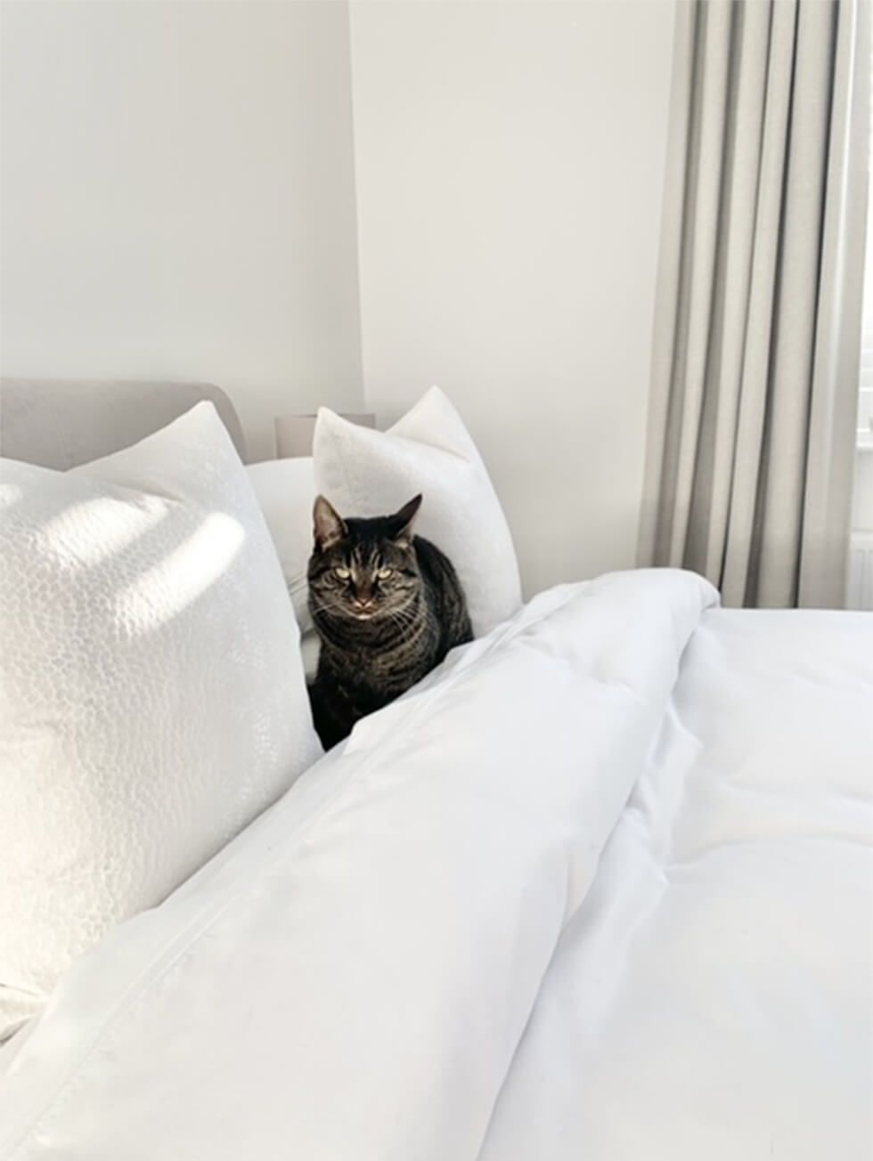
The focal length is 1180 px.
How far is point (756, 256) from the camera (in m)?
2.344
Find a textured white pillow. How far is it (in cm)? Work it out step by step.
Position in the image: (444, 491)
Endpoints: (322, 408), (520, 587)
Apparent span = sqrt((520 - 322)**2 + (587 - 408)**2) = 267 px
True span ~ 38.8 cm
Depth = focal length * true span / apparent span = 1180 * 38.8 / 267 = 171.5 cm
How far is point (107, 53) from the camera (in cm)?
176.6
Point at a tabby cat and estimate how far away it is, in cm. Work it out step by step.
Position in the image: (376, 612)
Endpoints: (334, 744), (416, 496)
Apparent span = sqrt((416 - 334)**2 + (744 - 496)**2) = 261 px
True span ~ 32.3 cm
Depth = focal length * true span / apparent span = 1180 * 32.3 / 261 = 146.0 cm
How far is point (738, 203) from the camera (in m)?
2.351
